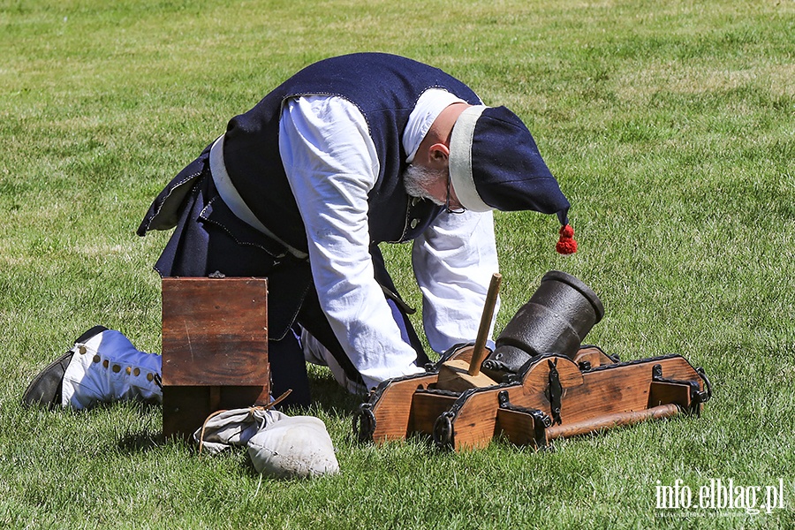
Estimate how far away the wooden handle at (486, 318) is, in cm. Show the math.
Endpoints: (498, 273), (473, 376)
Physical size ≈ 34.3 cm
Size in the image = √((498 - 473)² + (376 - 273)²) = 106 px
Focal length ≈ 2000 px
Depth = focal length × physical size / size in the image = 2000 × 34.3 / 106 = 647.2 cm
